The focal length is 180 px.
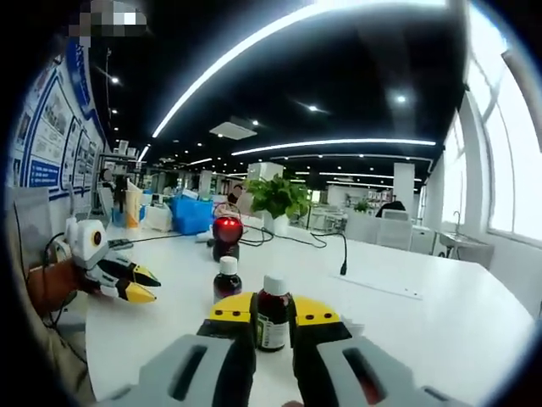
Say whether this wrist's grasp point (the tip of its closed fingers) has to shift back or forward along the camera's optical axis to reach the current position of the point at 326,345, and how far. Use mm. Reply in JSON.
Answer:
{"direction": "back", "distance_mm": 74}

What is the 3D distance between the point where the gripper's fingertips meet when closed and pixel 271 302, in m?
0.077

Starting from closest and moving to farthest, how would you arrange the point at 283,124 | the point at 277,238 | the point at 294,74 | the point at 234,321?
the point at 234,321 → the point at 277,238 → the point at 294,74 → the point at 283,124

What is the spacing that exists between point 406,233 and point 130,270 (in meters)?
1.246

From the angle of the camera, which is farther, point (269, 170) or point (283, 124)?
point (269, 170)

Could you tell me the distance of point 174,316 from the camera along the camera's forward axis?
0.214m

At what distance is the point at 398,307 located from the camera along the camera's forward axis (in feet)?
0.937

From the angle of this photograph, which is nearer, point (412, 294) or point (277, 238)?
point (412, 294)

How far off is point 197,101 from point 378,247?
389.2 centimetres

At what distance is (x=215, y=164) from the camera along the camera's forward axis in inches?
196.96

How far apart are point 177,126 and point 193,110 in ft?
3.730

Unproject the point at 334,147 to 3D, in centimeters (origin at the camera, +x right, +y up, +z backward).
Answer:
(146.2, 164.1, -438.0)

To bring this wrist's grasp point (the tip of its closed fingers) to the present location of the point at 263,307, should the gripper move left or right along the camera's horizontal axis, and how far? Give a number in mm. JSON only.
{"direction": "left", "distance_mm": 29}

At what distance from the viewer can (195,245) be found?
585mm

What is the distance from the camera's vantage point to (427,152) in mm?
3274

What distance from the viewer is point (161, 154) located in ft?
16.785

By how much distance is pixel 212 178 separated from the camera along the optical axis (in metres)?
4.843

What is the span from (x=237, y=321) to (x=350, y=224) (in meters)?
1.317

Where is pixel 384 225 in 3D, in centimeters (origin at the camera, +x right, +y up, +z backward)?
(69.2, -10.4, -103.2)

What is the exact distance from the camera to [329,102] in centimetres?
264.4

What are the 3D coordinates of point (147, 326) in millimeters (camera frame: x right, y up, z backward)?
(-195, -174, -166)

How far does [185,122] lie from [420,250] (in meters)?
5.713

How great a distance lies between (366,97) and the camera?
2277mm

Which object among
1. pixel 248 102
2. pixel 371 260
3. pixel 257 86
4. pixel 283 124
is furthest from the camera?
pixel 283 124

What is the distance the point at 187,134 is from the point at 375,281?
557.8 cm

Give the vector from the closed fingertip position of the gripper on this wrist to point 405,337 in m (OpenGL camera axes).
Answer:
(0.201, -0.162, -0.058)
